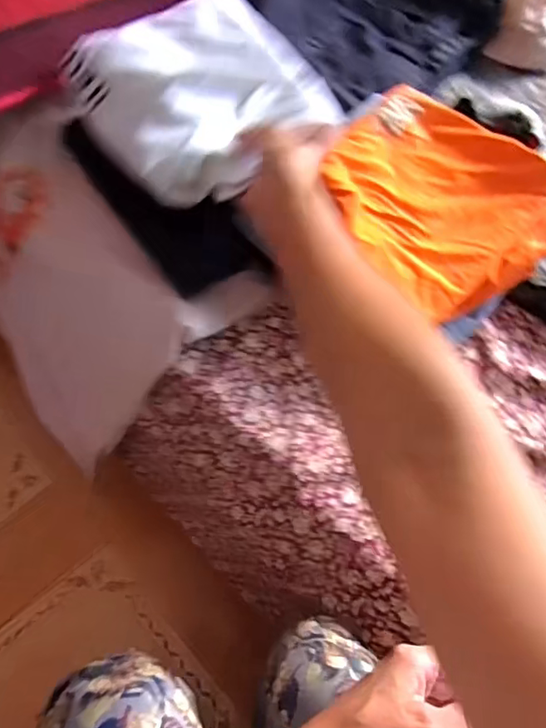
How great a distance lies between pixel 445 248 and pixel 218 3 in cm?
33.9

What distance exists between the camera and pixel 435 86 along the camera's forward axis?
2.209 feet

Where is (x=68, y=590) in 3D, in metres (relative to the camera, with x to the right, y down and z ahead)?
(-0.298, 0.331, 0.765)

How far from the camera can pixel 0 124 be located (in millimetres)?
578

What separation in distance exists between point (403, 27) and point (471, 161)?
273 mm

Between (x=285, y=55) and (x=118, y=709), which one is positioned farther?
(x=285, y=55)

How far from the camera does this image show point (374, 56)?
25.95 inches

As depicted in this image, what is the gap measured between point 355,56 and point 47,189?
395 mm

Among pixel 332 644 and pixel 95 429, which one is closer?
pixel 332 644

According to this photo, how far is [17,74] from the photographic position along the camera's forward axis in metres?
0.54

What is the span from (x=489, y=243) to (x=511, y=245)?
3.0 centimetres

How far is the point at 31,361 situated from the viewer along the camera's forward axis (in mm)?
596

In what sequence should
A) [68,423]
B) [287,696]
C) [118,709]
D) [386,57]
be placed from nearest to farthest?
[118,709]
[287,696]
[68,423]
[386,57]

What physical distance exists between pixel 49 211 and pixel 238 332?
22.7cm

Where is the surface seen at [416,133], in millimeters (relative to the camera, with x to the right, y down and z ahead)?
(145, -232, 548)

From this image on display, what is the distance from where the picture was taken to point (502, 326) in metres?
0.55

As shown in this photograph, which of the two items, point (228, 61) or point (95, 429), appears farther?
point (95, 429)

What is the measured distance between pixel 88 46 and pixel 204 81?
123 mm

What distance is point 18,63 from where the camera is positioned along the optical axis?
53.4 cm

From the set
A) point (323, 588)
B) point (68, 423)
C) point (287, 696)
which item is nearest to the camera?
point (287, 696)

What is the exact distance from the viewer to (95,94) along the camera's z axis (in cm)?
52.2

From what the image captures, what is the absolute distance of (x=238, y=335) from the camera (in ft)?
1.69

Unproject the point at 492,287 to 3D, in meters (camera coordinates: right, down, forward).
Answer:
(0.212, -0.074, 0.523)
